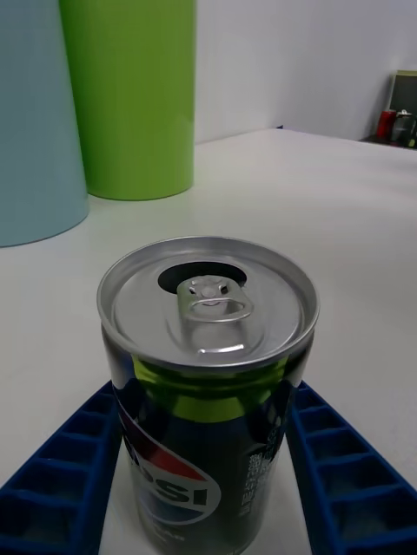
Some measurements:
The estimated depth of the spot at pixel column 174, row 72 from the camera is 14 inches.
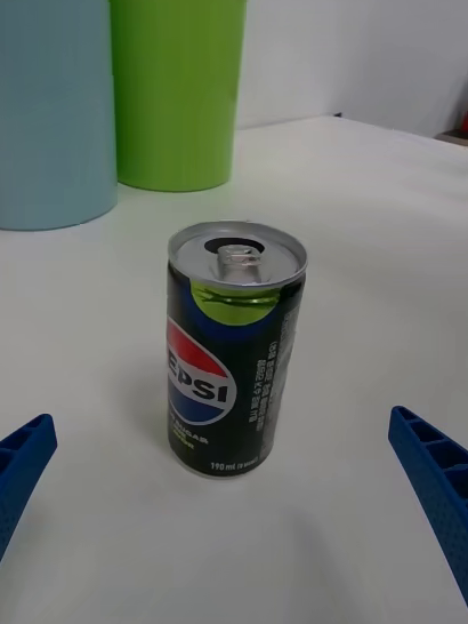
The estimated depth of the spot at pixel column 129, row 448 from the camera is 8 inches.
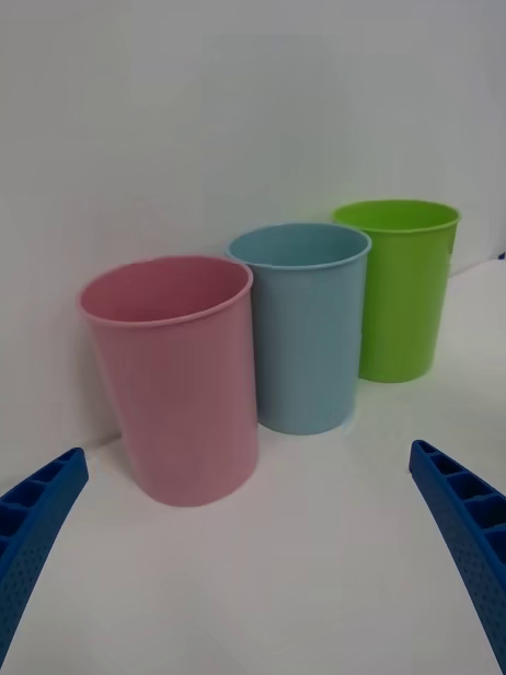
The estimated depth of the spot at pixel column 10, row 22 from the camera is 14 inches.
